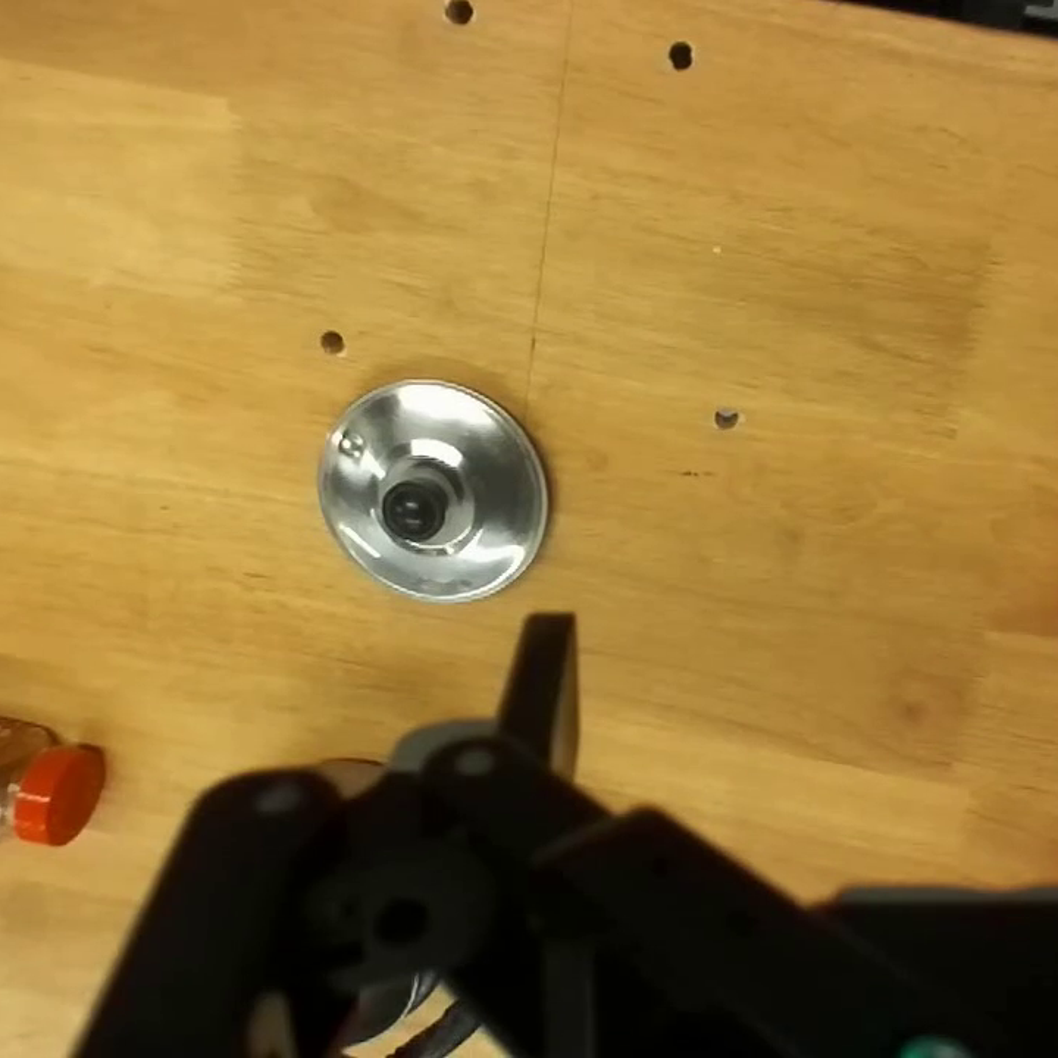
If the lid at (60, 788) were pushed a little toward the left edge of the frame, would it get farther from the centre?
Yes
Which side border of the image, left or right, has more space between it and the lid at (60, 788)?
Right
